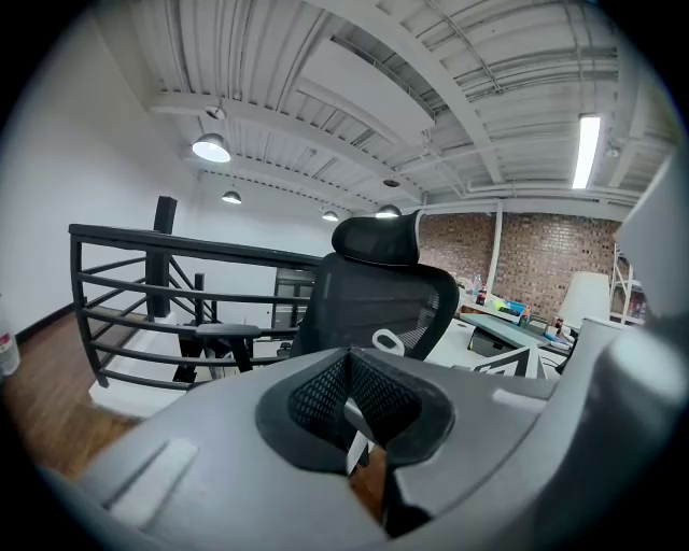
<question>Range to the point at (329, 206)? In feet, please.</question>
<answer>19.7 ft</answer>
<question>When you look at this photo, can you tell me which of the two, the point at (258, 136) or the point at (436, 253), is positioned farther away from the camera that took it?</question>
<answer>the point at (436, 253)</answer>
<question>please estimate depth for the point at (447, 211)
In feet, please.</question>
<answer>10.5 ft</answer>
<question>I'd like the distance from the camera to the point at (312, 154). In feet, please.</question>
<answer>9.6 ft</answer>
<question>please estimate depth for the point at (423, 278)
In feet, please.</question>
<answer>1.1 ft</answer>
<question>Quick one: depth of the point at (371, 296)? In feet, please.</question>
<answer>1.4 ft</answer>
